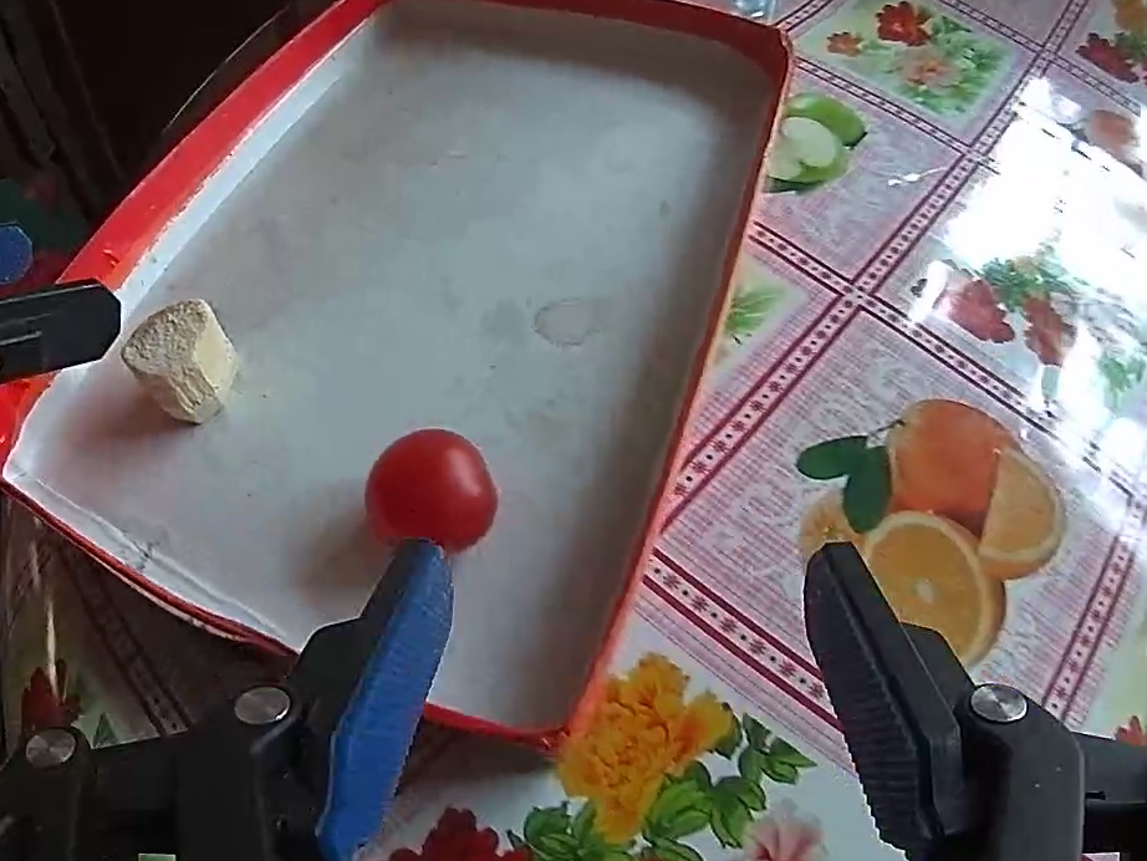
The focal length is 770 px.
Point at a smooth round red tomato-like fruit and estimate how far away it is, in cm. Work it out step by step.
Location: (427, 487)
Edge pixels: (367, 479), (497, 498)
Apparent size = √((497 − 367)² + (498 − 479)²) = 131 px
True size ≈ 3.2 cm
Depth = focal length × true size ÷ apparent size = 770 × 3.2 ÷ 131 = 18.8 cm
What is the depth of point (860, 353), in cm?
24.1
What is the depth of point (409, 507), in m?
0.172
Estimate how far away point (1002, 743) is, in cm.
6.6
